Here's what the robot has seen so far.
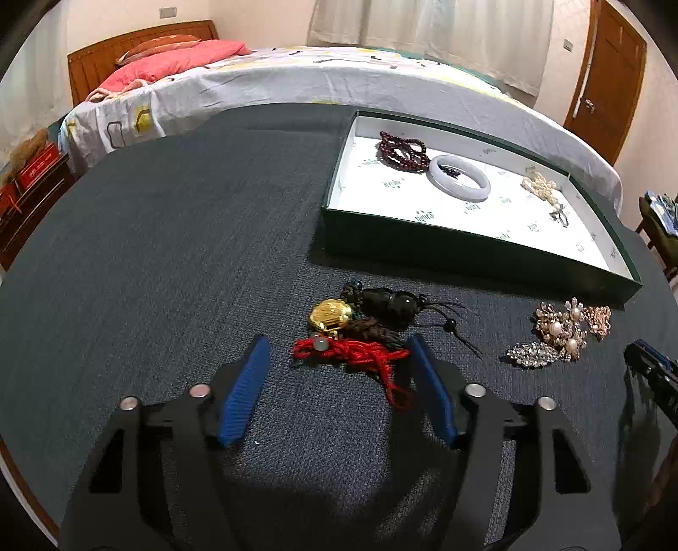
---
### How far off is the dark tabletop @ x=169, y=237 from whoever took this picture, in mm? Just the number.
169

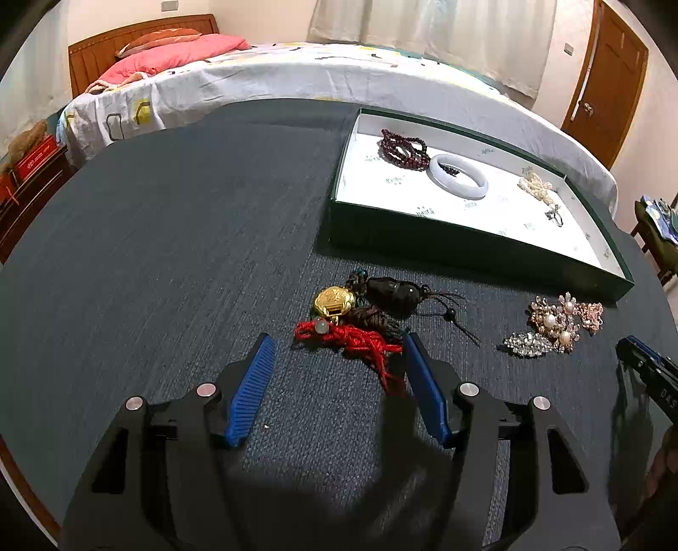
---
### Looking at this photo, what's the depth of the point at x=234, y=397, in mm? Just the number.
72

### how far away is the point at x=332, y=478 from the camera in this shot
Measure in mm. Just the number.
88

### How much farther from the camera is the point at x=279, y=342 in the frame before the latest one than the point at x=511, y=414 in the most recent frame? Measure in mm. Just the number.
66

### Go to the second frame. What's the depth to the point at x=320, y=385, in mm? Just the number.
115

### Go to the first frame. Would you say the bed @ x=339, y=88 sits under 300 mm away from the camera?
No.

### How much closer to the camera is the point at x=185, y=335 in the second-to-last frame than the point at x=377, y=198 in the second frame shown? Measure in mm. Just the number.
84

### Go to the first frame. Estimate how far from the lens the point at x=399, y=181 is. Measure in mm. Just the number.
226

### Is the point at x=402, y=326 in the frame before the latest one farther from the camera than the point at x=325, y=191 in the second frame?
No.

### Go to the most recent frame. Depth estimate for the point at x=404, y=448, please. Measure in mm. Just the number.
98

